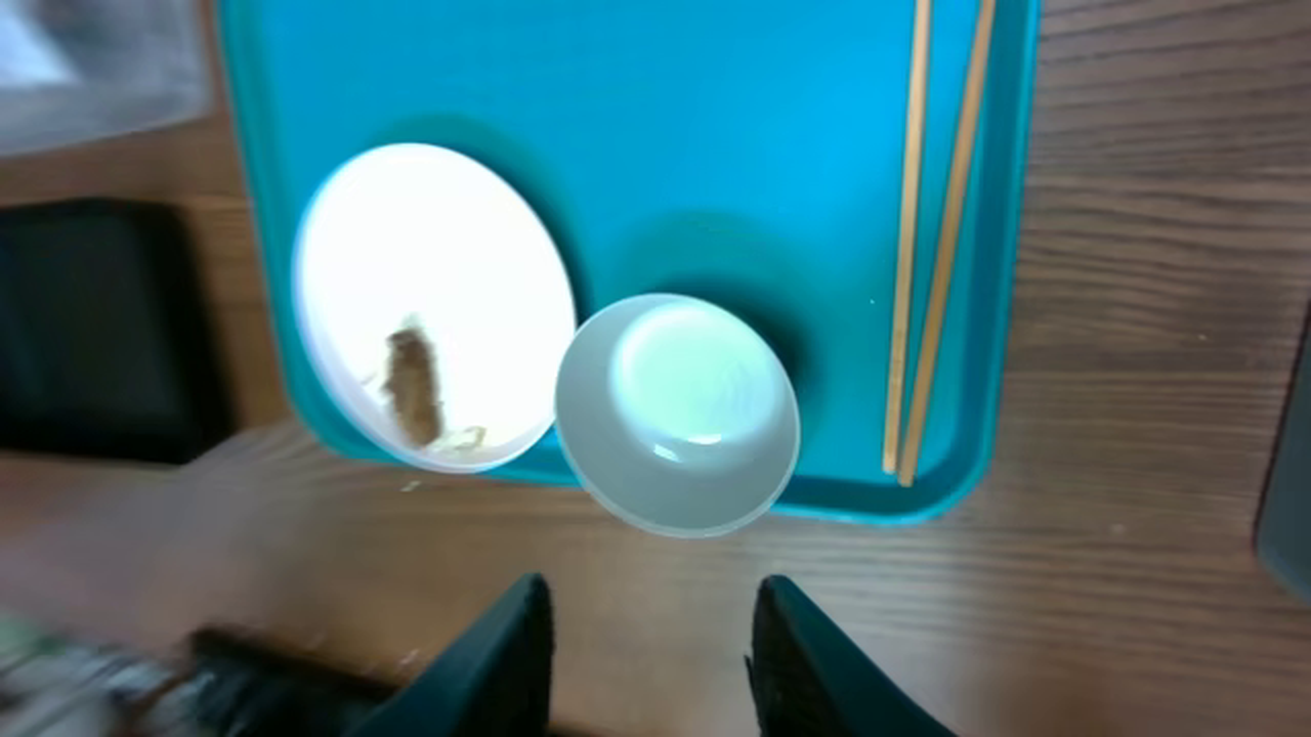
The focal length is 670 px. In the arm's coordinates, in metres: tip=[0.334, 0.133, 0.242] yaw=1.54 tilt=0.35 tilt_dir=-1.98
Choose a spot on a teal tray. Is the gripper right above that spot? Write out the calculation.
Teal tray: pixel (689, 123)
Where the gripper would land: (819, 295)
Gap right in the picture: about -0.066 m
Gap up in the picture: about 0.078 m
Picture right, in the arm's axes = (cos(yaw), sin(yaw)) = (cos(1.54), sin(1.54)) = (0.031, 1.000)
Picture up, in the arm's axes = (-sin(yaw), cos(yaw)) = (-1.000, 0.031)
Move = gap right * picture right + gap up * picture up = -0.066 * (0.031, 1.000) + 0.078 * (-1.000, 0.031) = (-0.080, -0.064) m
Target = tip + move = (0.334, 0.133) + (-0.080, -0.064) = (0.254, 0.069) m
Distance to move = sqrt((-0.080)^2 + (-0.064)^2) = 0.102 m
Lined up (within 0.02 m)? 0.102 >= 0.02, so no
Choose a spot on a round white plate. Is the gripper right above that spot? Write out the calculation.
Round white plate: pixel (425, 248)
Where the gripper would land: (819, 295)
Gap right in the picture: about -0.220 m
Gap up in the picture: about 0.012 m
Picture right, in the arm's axes = (cos(yaw), sin(yaw)) = (cos(1.54), sin(1.54)) = (0.031, 1.000)
Picture up, in the arm's axes = (-sin(yaw), cos(yaw)) = (-1.000, 0.031)
Move = gap right * picture right + gap up * picture up = -0.220 * (0.031, 1.000) + 0.012 * (-1.000, 0.031) = (-0.019, -0.220) m
Target = tip + move = (0.334, 0.133) + (-0.019, -0.220) = (0.315, -0.087) m
Distance to move = sqrt((-0.019)^2 + (-0.220)^2) = 0.221 m
Lined up (within 0.02 m)? 0.221 >= 0.02, so no
